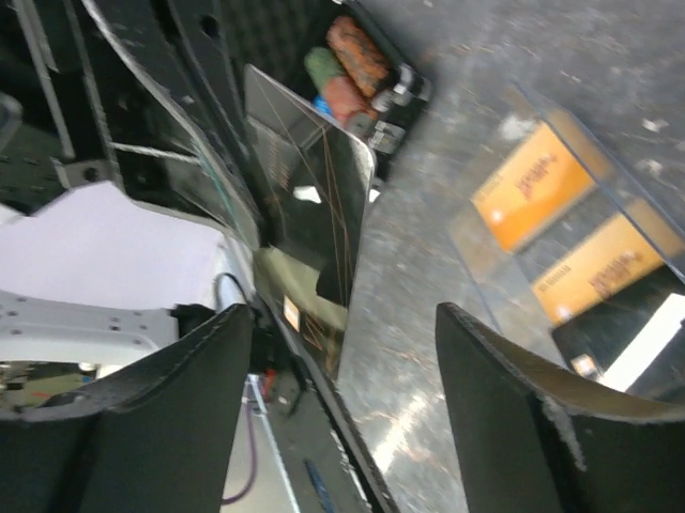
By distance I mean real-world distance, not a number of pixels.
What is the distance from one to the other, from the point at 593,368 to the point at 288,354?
0.384 m

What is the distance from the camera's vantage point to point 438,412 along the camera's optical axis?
37.5 centimetres

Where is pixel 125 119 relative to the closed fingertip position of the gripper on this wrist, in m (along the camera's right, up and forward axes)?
(-0.083, 0.070, 0.027)

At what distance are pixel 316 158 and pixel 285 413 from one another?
0.513 m

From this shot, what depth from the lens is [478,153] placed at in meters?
0.371

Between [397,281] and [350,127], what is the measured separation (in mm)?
164

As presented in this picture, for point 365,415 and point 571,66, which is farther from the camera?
point 365,415

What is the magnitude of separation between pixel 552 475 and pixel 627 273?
0.241m

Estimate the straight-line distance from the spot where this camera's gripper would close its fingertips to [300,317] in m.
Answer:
0.016

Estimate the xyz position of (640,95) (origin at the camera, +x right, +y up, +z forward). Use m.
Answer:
(0.177, 0.095, 0.270)

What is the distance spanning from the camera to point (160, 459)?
0.077 m

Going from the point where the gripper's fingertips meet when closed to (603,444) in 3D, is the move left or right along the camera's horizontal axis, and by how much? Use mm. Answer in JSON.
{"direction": "right", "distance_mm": 30}

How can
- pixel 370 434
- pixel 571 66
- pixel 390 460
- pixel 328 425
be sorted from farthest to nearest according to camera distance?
pixel 328 425, pixel 370 434, pixel 390 460, pixel 571 66

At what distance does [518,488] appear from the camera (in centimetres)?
7.9

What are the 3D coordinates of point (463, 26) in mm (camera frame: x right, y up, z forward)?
(106, 202, 402)

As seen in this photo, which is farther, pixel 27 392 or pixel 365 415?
pixel 27 392

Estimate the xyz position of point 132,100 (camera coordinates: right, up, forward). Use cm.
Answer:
(-7.9, 5.9, 17.5)

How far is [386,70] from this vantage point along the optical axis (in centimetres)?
43.9

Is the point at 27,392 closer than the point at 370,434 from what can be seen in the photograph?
No

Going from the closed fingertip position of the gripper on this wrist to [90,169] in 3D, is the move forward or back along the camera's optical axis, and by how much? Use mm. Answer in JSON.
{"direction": "forward", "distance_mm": 41}

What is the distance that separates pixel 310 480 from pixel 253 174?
0.457 meters

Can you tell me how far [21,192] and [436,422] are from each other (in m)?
0.334

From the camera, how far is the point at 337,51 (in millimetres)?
507

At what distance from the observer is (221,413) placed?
114 mm

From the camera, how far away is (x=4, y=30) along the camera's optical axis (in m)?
0.215

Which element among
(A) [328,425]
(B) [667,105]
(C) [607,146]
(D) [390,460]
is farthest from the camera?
(A) [328,425]

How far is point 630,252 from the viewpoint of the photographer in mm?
264
